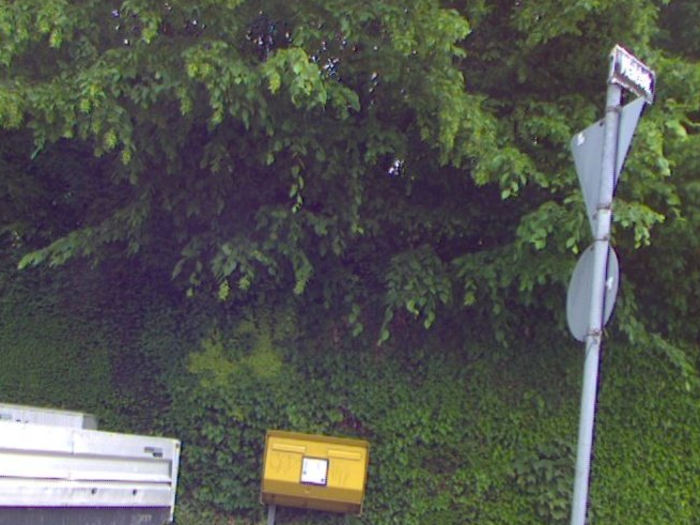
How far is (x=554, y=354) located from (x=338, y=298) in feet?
6.14

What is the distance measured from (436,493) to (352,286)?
5.98 ft

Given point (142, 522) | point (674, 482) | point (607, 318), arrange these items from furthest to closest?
point (674, 482) → point (607, 318) → point (142, 522)

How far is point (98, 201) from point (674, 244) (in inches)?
173

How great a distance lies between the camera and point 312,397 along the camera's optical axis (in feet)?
29.2

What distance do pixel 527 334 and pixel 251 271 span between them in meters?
2.56

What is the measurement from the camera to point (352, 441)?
8508 mm

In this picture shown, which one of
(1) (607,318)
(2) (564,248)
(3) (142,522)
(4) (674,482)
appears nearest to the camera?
(3) (142,522)

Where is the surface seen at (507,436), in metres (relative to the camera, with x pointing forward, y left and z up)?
(8.98, -1.30, -1.41)

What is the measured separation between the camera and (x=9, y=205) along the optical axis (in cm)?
904

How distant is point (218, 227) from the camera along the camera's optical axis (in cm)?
830

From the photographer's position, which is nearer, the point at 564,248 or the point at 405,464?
the point at 564,248

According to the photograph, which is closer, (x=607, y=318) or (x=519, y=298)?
(x=607, y=318)

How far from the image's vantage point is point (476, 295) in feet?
26.5

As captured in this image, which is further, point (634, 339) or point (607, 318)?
point (634, 339)

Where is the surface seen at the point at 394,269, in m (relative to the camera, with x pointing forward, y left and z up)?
(8.80, -0.34, -0.07)

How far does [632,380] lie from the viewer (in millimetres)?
9168

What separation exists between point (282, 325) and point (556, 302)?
7.27 ft

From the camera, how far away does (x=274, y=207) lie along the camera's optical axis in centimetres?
854

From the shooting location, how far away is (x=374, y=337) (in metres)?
9.11

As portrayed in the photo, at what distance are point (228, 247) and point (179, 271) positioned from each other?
46cm

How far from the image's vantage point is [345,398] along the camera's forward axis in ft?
29.4

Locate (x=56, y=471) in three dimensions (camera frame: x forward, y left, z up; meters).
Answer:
(5.32, 1.54, -1.04)
